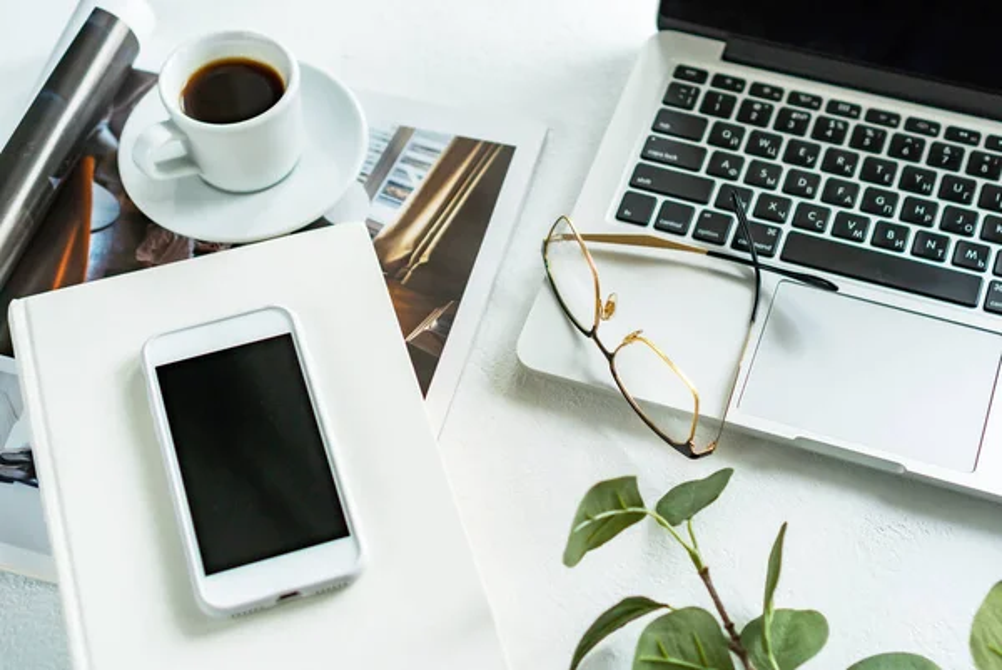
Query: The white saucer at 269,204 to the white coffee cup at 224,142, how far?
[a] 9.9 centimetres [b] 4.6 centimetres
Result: b
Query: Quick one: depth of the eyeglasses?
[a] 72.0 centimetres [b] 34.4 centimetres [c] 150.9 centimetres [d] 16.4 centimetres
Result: a
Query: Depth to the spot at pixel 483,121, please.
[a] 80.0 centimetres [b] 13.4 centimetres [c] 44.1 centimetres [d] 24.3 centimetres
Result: a
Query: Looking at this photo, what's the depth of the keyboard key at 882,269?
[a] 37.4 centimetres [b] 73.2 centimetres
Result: b
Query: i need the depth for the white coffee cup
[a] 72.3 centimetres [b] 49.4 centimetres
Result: a
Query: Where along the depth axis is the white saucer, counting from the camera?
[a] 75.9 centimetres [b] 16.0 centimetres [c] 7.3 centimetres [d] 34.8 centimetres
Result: a
